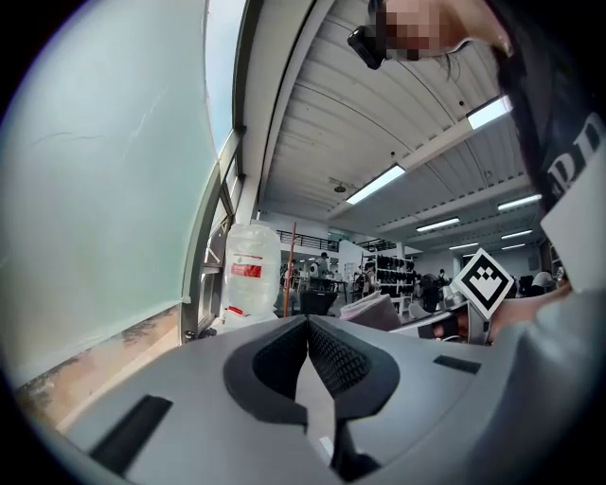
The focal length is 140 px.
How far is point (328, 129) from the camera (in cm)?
153.5
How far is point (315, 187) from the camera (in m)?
2.801
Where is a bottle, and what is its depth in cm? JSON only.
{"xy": [251, 280], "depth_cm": 63.2}
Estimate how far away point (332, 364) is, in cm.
7.3
